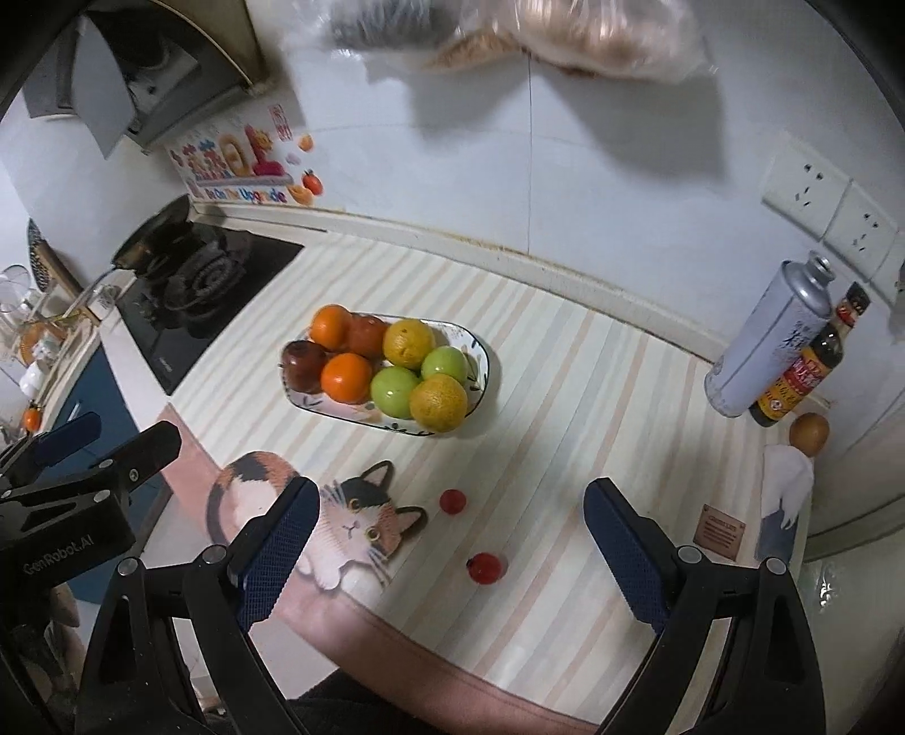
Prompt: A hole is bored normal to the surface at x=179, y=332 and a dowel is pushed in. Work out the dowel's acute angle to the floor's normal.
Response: 1 deg

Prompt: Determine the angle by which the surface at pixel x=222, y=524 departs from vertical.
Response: 90 deg

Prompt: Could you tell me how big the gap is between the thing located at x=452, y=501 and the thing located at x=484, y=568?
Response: 5 cm

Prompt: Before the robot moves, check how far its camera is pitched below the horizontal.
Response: 56 deg

